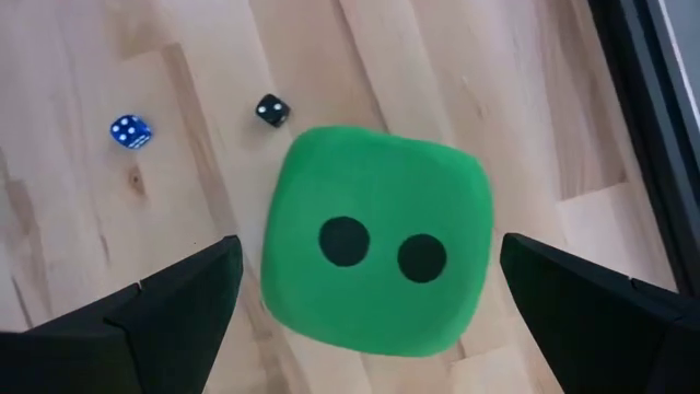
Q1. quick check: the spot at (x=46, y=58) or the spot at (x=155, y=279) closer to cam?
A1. The spot at (x=155, y=279)

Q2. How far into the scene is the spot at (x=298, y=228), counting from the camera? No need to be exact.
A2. Approximately 5 inches

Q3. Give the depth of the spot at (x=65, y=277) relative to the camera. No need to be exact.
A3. Approximately 8 inches

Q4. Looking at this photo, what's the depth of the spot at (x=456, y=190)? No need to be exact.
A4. Approximately 5 inches

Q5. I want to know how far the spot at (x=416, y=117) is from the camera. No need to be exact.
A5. Approximately 8 inches

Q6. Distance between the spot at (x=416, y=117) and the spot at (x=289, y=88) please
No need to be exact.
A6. Approximately 3 inches

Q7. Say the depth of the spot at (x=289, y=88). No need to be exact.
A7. Approximately 8 inches

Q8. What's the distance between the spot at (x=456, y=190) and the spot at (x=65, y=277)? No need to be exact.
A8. Approximately 9 inches

